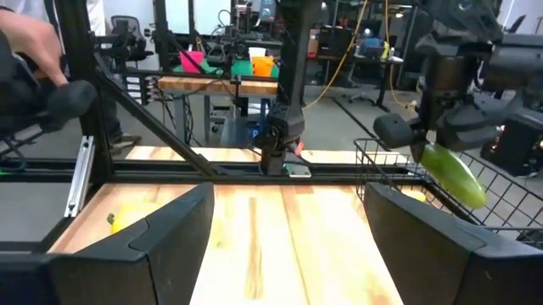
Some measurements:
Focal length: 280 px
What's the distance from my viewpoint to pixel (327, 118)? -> I'd say 3720 millimeters.
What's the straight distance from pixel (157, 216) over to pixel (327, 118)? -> Close to 3761 millimeters.
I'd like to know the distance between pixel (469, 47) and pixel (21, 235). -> I'd say 703 millimeters.
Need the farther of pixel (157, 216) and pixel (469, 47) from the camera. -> Pixel (469, 47) is more distant.
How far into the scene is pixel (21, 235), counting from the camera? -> About 430 millimeters from the camera.
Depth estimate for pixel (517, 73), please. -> I'd say 322 millimeters.
